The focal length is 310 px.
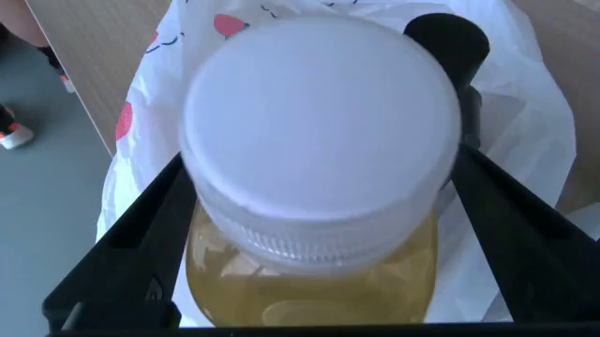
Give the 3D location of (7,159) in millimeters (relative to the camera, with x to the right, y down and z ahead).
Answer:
(-1026, -24, 1056)

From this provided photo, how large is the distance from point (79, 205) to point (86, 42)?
835mm

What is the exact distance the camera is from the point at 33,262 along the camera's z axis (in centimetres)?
87.3

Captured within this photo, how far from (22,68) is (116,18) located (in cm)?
139.4

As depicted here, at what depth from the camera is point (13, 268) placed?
0.863 metres

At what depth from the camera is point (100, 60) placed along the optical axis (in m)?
0.316

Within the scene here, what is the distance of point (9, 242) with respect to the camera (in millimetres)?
902

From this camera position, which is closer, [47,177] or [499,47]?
[499,47]

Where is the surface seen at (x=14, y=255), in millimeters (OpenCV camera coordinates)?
(-837, 261, 884)

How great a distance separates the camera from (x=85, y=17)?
1.157 feet

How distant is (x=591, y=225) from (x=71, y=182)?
4.109 ft

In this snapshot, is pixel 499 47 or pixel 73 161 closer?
pixel 499 47

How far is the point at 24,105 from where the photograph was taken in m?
1.190

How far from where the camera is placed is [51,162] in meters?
1.051

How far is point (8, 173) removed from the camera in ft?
3.369

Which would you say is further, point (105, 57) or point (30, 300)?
point (30, 300)
